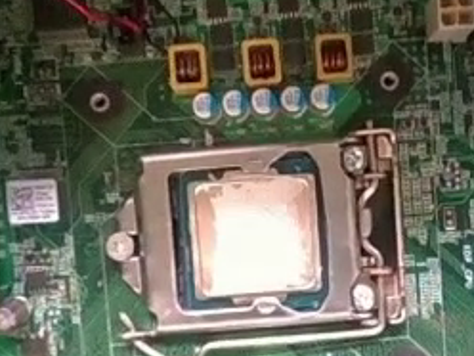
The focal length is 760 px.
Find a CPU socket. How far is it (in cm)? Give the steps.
Position in the image: (249, 245)
Edges: (121, 268), (400, 236)
Size in pixels = √((400 - 121)² + (268 - 236)²) = 281 px
Real size ≈ 7.3 cm
Distance = focal length × real size / size in pixels = 760 × 7.3 / 281 = 19.7 cm
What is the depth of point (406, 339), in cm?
19.9
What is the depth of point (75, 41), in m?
0.194
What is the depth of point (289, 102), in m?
0.189
